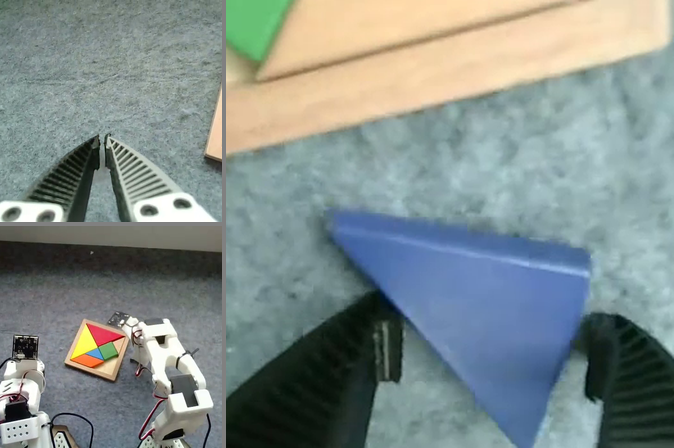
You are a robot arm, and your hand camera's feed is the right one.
(1) Using depth, how far is the spot at (x=370, y=394) from the loose blue triangle at (x=478, y=299)?
Solution: From the spot at (x=370, y=394) to the loose blue triangle at (x=478, y=299) it is 0.026 m.
(2) Using depth, how far is the spot at (x=389, y=353) from the spot at (x=638, y=119)?
Solution: From the spot at (x=389, y=353) to the spot at (x=638, y=119) it is 0.058 m.
(3) Using depth, how far is the spot at (x=467, y=29) from the spot at (x=471, y=195)?
Solution: From the spot at (x=467, y=29) to the spot at (x=471, y=195) it is 0.028 m.
(4) Using depth, how far is the spot at (x=547, y=147) from the spot at (x=666, y=384)?
Solution: From the spot at (x=547, y=147) to the spot at (x=666, y=384) it is 0.042 m.
(5) The loose blue triangle at (x=478, y=299) is how far from the camera?
Solution: From the lens, the loose blue triangle at (x=478, y=299) is about 0.096 m away.
(6) Which is nearer to the camera, would you say: the spot at (x=389, y=353) or the spot at (x=467, y=29)?
Solution: Looking at the spot at (x=389, y=353) and the spot at (x=467, y=29), the camera sits closer to the spot at (x=467, y=29).
